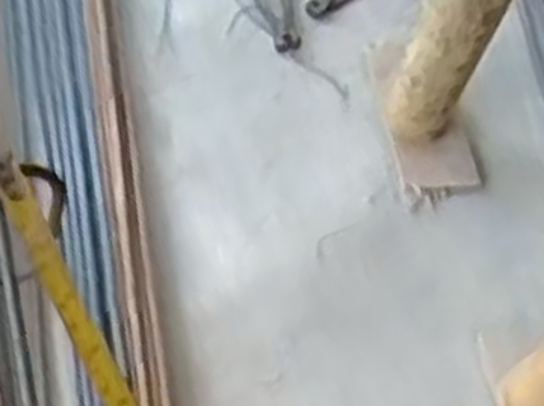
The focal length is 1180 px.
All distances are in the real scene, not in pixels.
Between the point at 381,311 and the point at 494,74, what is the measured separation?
1.218 ft

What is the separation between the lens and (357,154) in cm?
158.6

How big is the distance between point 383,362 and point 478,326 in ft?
0.42

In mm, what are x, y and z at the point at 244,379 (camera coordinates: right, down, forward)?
(-34, 213, 1414)

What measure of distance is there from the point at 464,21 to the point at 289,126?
1.089 ft

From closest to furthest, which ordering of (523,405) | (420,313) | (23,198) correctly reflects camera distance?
(23,198)
(523,405)
(420,313)

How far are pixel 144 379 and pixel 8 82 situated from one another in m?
0.43

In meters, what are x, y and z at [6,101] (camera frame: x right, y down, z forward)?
(-0.343, -0.131, 1.522)

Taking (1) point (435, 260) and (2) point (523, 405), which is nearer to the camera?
(2) point (523, 405)

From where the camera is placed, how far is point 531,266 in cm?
153.2

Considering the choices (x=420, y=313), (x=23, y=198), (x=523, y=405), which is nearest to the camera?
(x=23, y=198)

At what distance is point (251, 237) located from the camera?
5.079 feet

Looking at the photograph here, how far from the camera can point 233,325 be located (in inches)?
57.25

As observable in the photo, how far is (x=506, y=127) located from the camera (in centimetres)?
160.0

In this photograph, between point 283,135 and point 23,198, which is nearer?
point 23,198

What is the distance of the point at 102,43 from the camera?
1.60m

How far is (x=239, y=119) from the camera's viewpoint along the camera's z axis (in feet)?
5.23

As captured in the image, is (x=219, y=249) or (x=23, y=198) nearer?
(x=23, y=198)

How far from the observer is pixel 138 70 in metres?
1.59

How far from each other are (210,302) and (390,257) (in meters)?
0.24

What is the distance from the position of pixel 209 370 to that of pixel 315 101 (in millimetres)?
413

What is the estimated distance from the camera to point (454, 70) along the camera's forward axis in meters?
1.41

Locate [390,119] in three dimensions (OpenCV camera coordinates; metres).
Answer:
(0.159, -0.111, 1.602)
